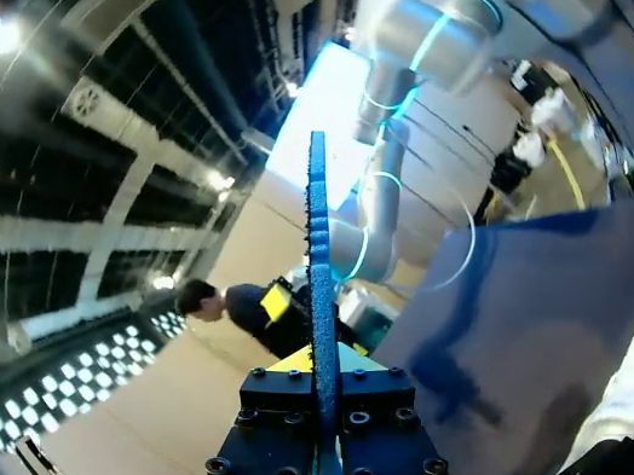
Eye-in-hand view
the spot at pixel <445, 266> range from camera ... 0.84 meters.
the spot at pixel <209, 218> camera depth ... 6.27 meters.
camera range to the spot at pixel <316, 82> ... 1.43 meters.
